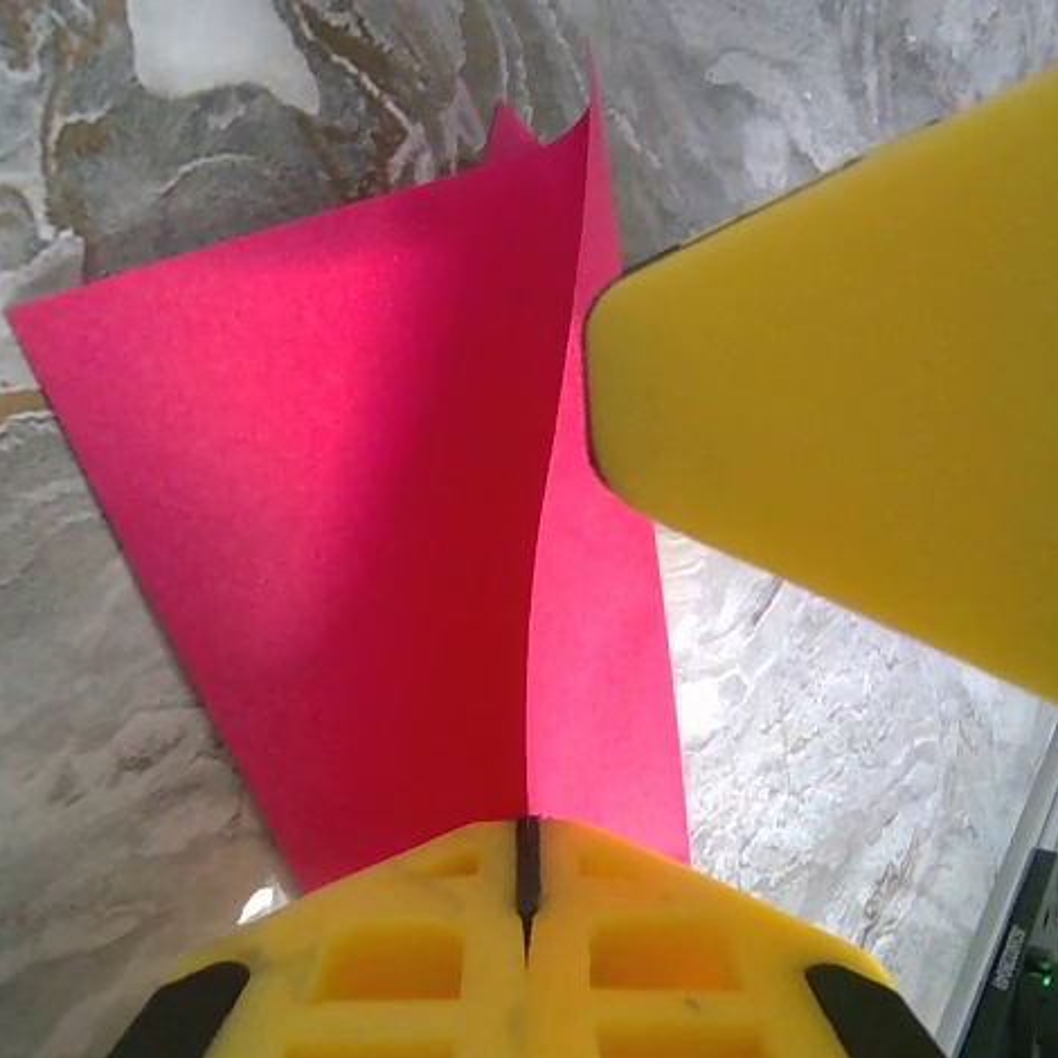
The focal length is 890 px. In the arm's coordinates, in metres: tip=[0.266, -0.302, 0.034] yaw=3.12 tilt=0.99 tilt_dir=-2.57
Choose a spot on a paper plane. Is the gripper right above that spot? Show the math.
Paper plane: pixel (345, 496)
Going straight down, the gripper lands at: (408, 842)
Offset right in the image ~ -0.010 m
Offset up in the image ~ 0.040 m
Image right, in the arm's axes = (cos(yaw), sin(yaw)) = (cos(3.12), sin(3.12)) = (-1.000, 0.022)
Image up, in the arm's axes = (-sin(yaw), cos(yaw)) = (-0.022, -1.000)
Move = offset right * image right + offset up * image up = -0.010 * (-1.000, 0.022) + 0.040 * (-0.022, -1.000) = (0.009, -0.040) m
New position = tip + move = (0.266, -0.302) + (0.009, -0.040) = (0.275, -0.342) m
Distance to move = sqrt(0.009**2 + (-0.040)**2) = 0.041 m
Lined up (within 0.02 m)? 0.041 >= 0.02, so no
